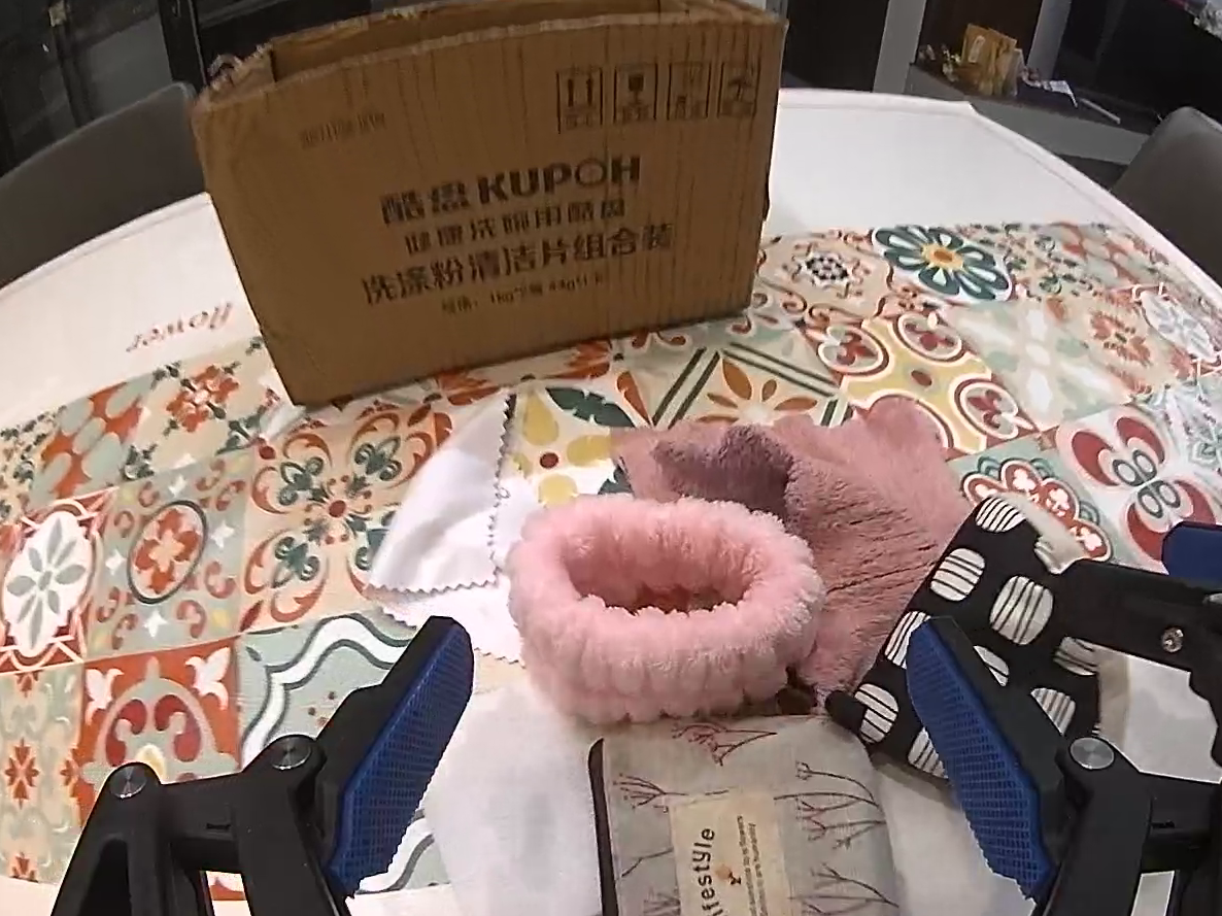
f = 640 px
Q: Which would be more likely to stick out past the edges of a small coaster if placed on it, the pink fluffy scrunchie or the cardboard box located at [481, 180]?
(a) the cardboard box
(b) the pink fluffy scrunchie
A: a
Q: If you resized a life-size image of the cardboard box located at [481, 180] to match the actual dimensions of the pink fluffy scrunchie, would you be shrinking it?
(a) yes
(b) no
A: a
